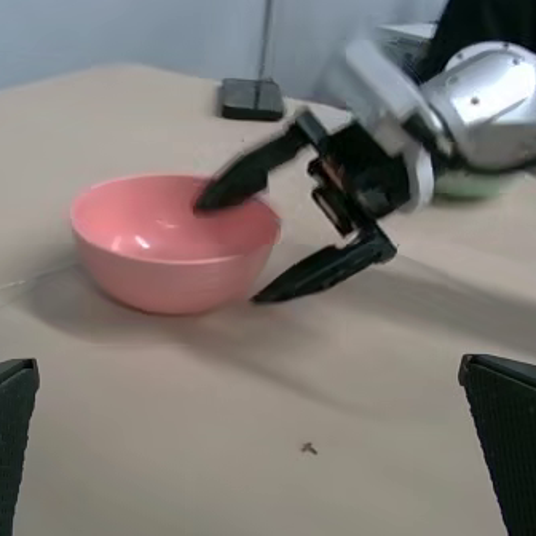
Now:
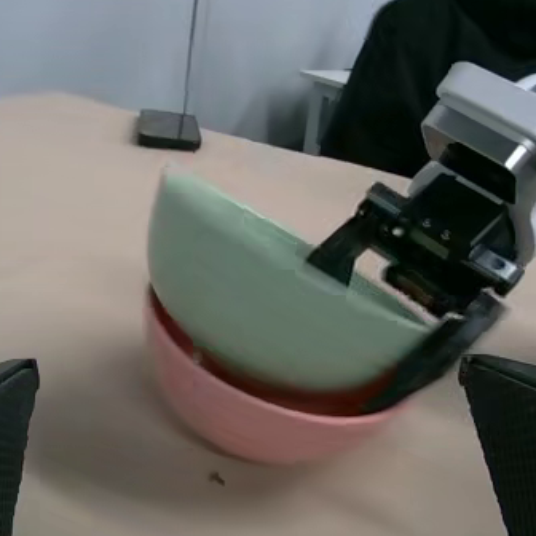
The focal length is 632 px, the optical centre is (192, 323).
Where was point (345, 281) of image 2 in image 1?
moved
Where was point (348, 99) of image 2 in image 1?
[434, 54]
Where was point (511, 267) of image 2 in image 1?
moved
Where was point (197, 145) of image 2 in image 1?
[279, 115]
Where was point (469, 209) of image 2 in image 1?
moved
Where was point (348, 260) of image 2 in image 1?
moved
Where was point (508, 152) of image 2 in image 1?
moved
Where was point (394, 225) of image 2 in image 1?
moved
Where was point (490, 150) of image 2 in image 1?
moved
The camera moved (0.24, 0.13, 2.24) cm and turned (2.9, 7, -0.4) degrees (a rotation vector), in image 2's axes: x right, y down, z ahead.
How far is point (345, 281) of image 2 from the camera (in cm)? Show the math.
Same point in image 1: it moved, so can't triangulate
Depth by eye ≈ 27.2 cm
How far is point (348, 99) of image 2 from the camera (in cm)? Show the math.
Same point in image 1: (434, 54)
Lens distortion: small
Without the rotation = (434, 54) rotated by (-2.9, -7, 0.4) degrees = (347, 102)
Parallax in y = 102 - 99 = 3 px, too small to triangulate
Depth by eye ≈ 94.8 cm
